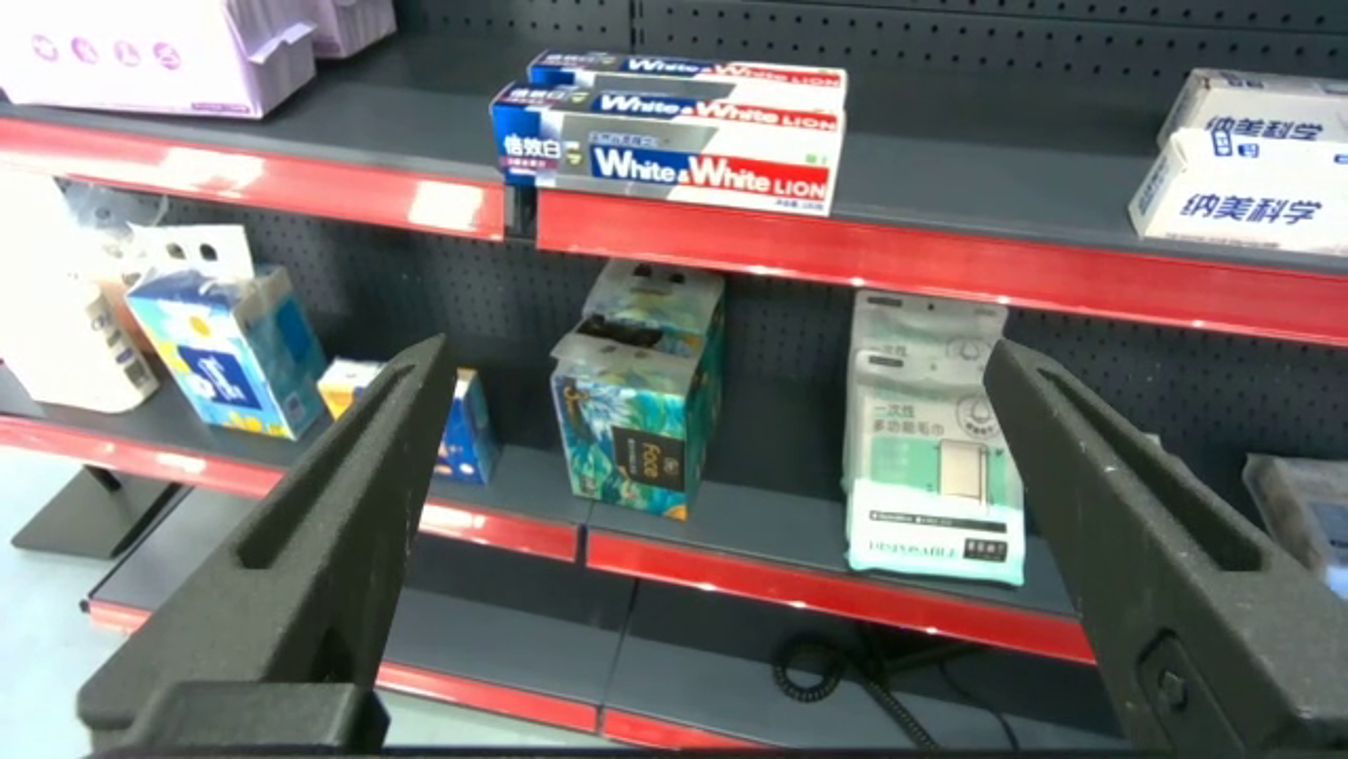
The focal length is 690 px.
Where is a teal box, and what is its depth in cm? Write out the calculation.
Position in the image: (226, 327)
Edge pixels: (195, 270), (299, 436)
Span in the image = sqrt((299 - 195)^2 + (436 - 270)^2) = 196 px
True span: about 20.5 cm
Depth = focal length * true span / span in the image = 690 * 20.5 / 196 = 72.2 cm
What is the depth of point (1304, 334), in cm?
41.0
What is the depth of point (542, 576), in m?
1.072
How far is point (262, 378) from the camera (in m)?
0.736
